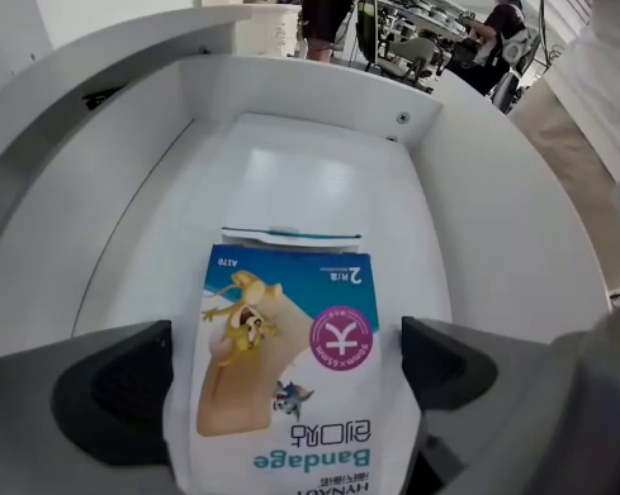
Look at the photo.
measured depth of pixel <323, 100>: 169 mm
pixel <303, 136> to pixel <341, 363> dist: 194 mm
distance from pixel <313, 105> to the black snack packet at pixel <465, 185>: no black snack packet in this image
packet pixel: <287, 341>
